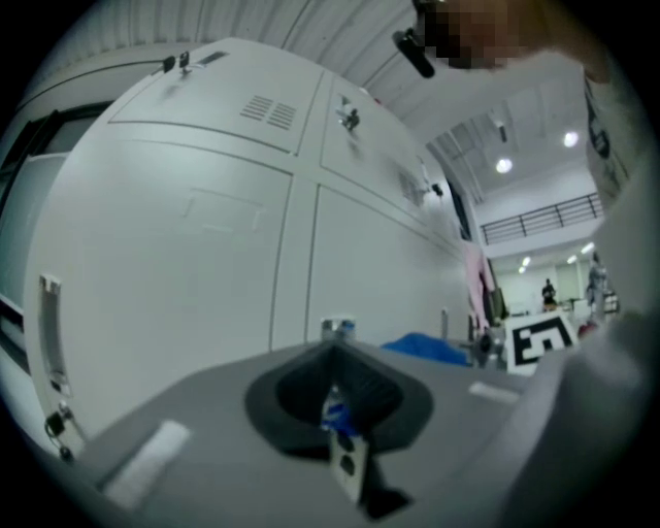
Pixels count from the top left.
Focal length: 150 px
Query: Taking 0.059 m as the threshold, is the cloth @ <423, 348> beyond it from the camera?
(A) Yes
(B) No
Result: (A) Yes
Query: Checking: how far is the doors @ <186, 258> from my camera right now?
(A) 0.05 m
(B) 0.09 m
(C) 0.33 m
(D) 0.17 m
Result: (B) 0.09 m
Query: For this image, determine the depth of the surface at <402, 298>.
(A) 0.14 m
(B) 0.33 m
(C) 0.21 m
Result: (C) 0.21 m
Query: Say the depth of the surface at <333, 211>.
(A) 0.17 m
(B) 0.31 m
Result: (A) 0.17 m
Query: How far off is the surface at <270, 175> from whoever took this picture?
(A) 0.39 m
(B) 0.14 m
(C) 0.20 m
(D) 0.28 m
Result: (B) 0.14 m
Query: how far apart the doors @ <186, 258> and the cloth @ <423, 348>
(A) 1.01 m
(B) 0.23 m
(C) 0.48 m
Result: (B) 0.23 m
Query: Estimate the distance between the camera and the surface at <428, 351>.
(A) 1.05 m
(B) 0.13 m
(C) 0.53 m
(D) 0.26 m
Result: (B) 0.13 m
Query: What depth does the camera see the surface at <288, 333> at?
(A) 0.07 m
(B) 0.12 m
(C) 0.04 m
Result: (B) 0.12 m
